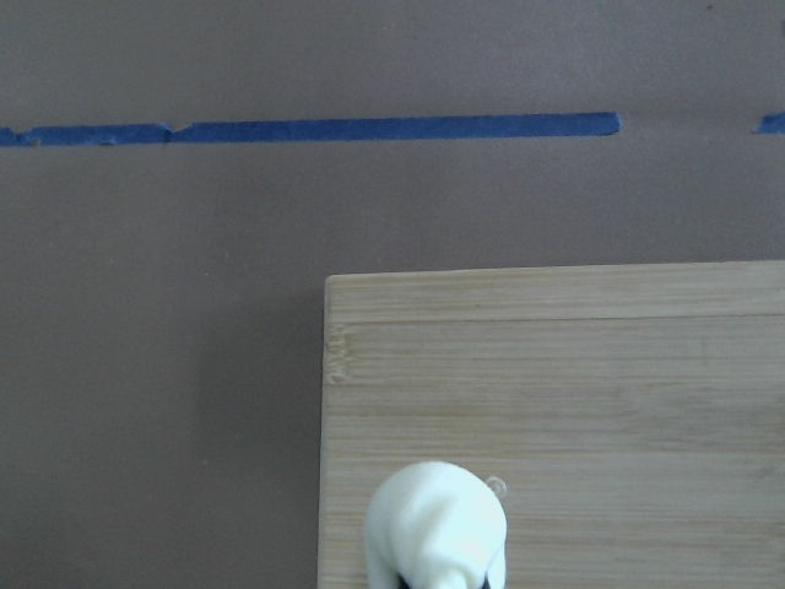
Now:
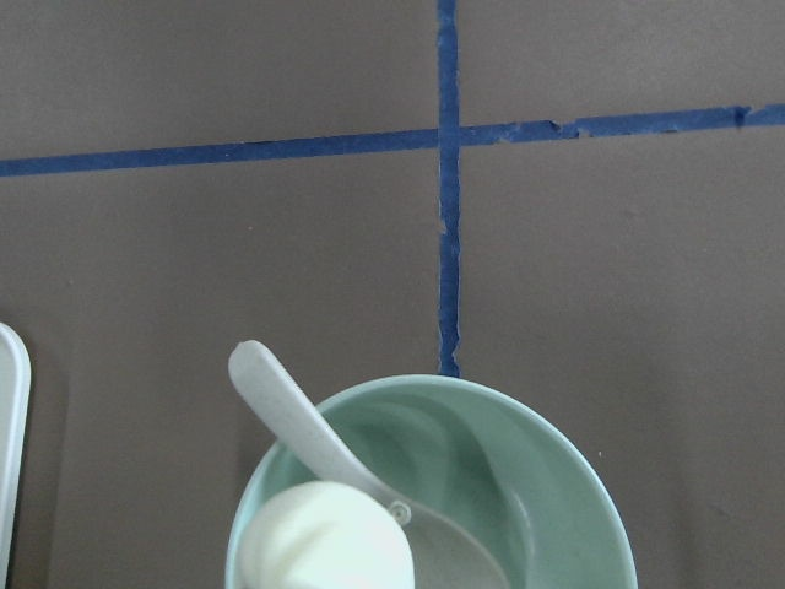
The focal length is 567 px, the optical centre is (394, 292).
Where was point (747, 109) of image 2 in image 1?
[174, 126]
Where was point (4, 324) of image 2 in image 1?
out of view
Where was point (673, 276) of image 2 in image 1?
[82, 284]
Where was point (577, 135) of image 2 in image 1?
[29, 144]
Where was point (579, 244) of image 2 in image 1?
[9, 249]
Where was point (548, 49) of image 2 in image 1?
[23, 59]
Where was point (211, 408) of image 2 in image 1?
out of view
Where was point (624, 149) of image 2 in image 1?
[65, 158]
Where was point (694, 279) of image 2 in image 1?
[99, 287]
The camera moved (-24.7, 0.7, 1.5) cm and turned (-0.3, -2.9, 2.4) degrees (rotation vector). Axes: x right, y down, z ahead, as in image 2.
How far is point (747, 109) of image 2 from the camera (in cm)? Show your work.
In image 1: (174, 126)
Lens distortion: small
With the camera's turn undone = (174, 126) rotated by (0.3, 2.9, -2.4) degrees = (199, 134)
Disparity in x = 199 - 747 = -548 px
Pixels from centre = 199 - 394 = -195 px
Depth = (focal length * move right - pixels from centre * move ahead) / disparity = (567 * (-24.7) - (-195) * 1.5) / (-548) = (-14004.9 - (-292.5)) / (-548) = -13712.4 / (-548) = 25.0 cm
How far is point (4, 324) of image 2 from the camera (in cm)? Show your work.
In image 1: out of view, so can't triangulate
Depth: about 29.2 cm
